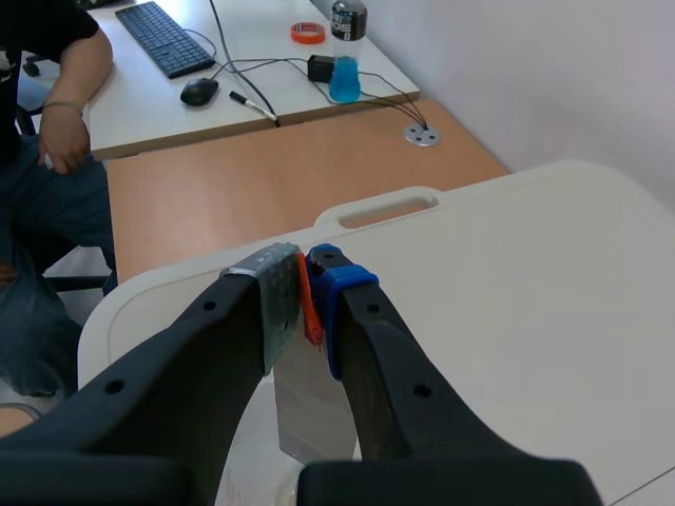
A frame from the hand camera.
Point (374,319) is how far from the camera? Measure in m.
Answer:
0.087 m
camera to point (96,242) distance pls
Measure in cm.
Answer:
104.7 cm
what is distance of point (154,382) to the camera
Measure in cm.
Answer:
6.6 cm
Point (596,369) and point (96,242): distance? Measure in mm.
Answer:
1112 mm
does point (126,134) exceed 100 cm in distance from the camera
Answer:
no
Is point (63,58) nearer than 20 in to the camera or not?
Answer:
no
